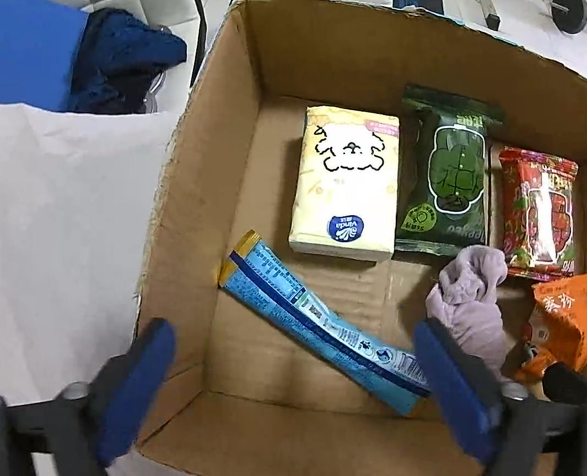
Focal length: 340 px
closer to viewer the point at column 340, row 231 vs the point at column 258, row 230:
the point at column 340, row 231
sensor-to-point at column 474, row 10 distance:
1114mm
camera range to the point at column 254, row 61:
205mm
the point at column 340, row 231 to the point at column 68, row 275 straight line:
216mm
